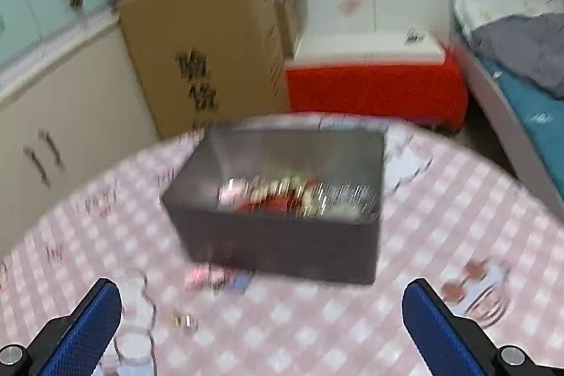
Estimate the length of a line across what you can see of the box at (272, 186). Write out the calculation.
True span ≈ 11.8 cm
Opposite edges: (266, 275), (277, 119)
Span in the image = sqrt((277 - 266)^2 + (275 - 119)^2) = 156 px
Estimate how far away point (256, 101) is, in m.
1.124
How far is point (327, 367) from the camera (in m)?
0.187
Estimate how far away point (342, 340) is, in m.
0.199
